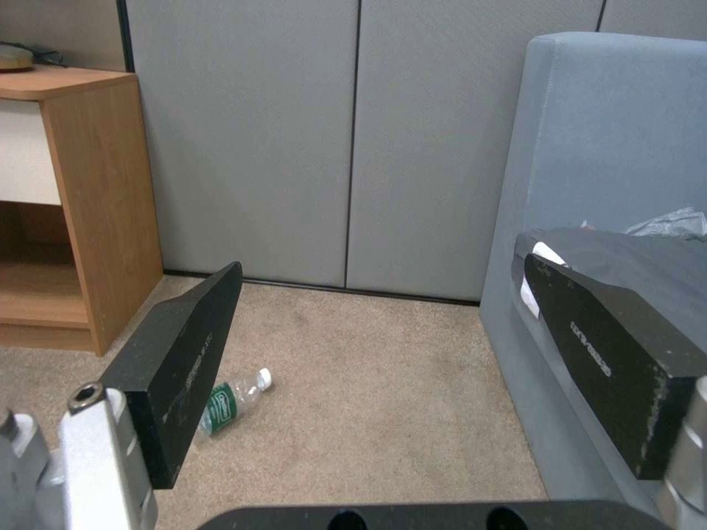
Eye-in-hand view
The distance between the lens and pixel column 16, row 327 is 81 centimeters.
The distance between the lens and pixel column 348, row 450 is 67 centimeters.
The distance between the lens and pixel column 305, row 405 is 74 centimeters.
